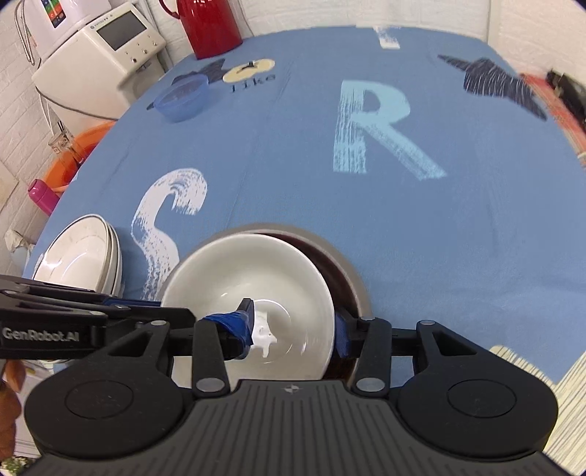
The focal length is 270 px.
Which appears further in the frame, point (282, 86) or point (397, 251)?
point (282, 86)

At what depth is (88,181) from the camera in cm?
39.1

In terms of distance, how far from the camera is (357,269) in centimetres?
21.0

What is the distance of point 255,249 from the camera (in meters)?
0.150

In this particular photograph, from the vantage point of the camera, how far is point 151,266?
0.254m

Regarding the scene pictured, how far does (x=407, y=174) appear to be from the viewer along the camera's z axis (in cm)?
24.9

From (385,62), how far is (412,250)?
0.377 metres

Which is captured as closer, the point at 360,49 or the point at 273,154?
the point at 273,154

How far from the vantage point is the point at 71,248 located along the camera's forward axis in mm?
270

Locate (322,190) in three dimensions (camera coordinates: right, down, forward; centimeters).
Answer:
(2.9, -4.7, 25.8)

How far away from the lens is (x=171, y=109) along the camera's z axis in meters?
0.372

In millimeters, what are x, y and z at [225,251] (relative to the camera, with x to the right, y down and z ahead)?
(-38, 7, 152)

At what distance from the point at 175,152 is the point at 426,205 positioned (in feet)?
1.081

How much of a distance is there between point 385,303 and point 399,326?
21 mm

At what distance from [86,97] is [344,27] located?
2.619ft

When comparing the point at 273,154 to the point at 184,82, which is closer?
the point at 273,154

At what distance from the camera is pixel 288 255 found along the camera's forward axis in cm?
14.2

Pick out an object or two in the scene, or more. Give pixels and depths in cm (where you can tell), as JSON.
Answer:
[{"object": "blue plastic bowl", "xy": [181, 98]}, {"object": "orange basin", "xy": [73, 153], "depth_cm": 64.1}, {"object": "white appliance", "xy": [98, 44], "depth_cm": 44.2}, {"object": "red thermos", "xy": [208, 26], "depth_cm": 52.2}]
